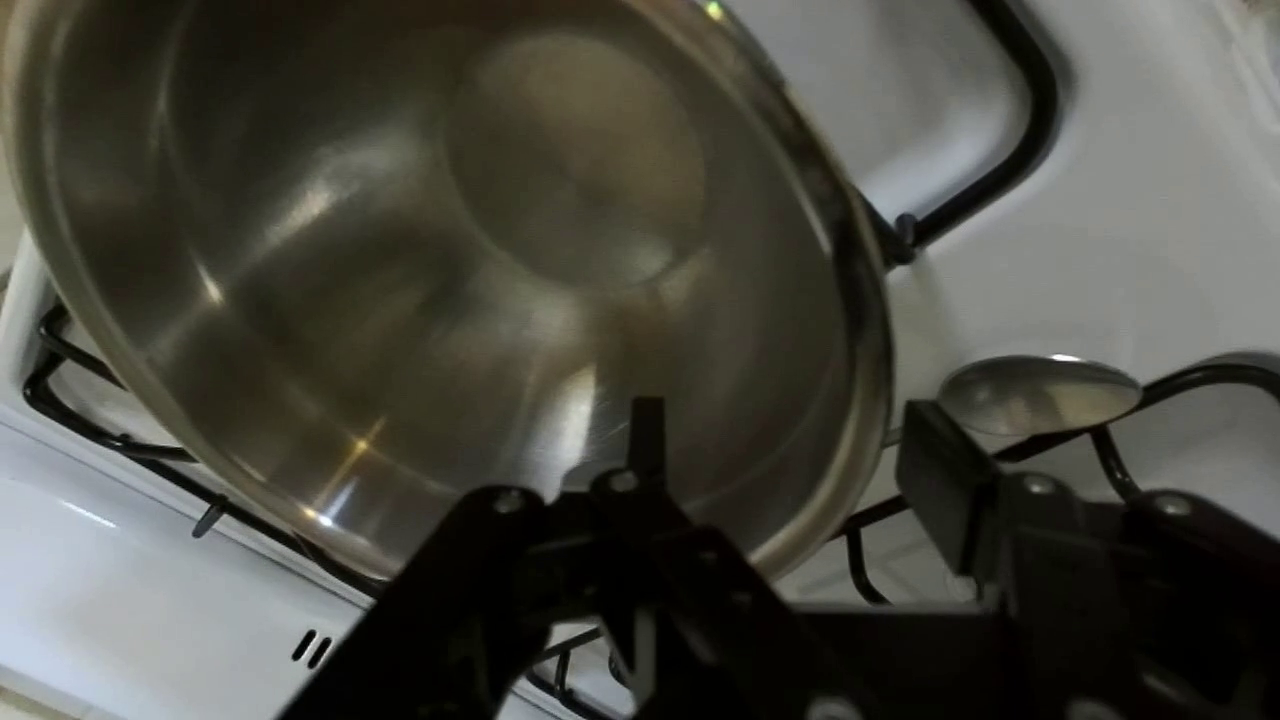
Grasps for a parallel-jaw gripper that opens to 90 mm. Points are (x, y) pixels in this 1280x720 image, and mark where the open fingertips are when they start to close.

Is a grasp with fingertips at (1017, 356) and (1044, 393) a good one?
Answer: No

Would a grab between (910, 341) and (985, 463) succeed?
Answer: No

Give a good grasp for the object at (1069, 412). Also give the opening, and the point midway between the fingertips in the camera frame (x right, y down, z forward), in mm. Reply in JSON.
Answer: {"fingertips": [[999, 296], [1063, 451]], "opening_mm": 78, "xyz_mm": [137, 6, 259]}

